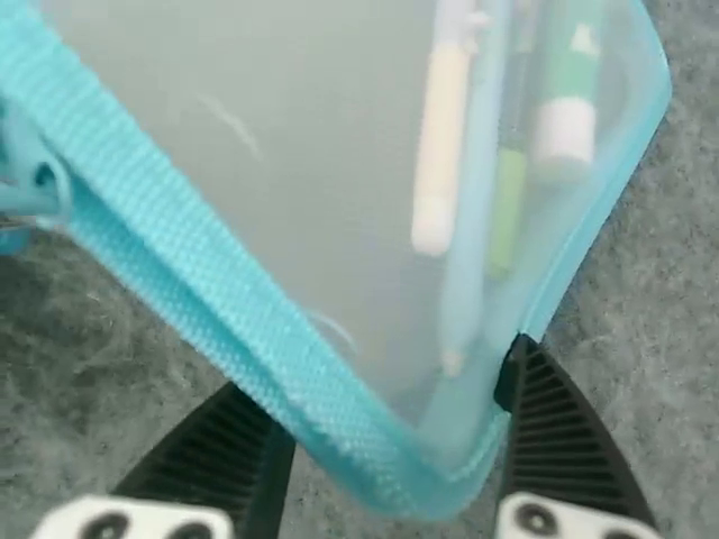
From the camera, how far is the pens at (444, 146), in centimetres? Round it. I'd say 17 cm.
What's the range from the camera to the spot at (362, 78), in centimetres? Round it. I'd estimate 16 cm.
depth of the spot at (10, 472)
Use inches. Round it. Roughly 6 in.
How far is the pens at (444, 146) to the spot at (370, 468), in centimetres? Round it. It comes to 11 cm.
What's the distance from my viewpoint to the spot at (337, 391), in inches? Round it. It's about 4 in away.
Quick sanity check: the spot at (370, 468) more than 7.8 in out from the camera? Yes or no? no
